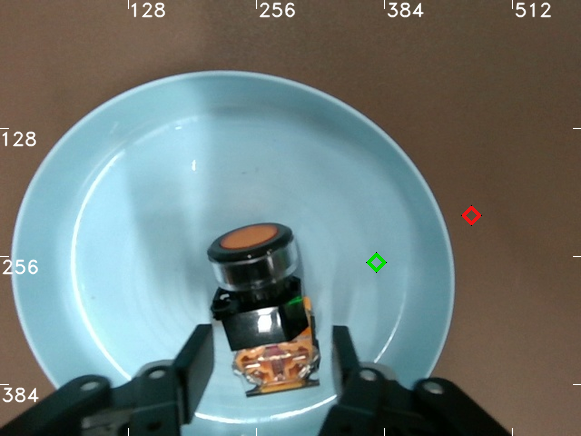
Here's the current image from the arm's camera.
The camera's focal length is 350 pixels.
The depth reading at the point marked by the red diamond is 0.161 metres.
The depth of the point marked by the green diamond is 0.160 metres.
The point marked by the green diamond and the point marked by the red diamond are 0.049 metres apart.
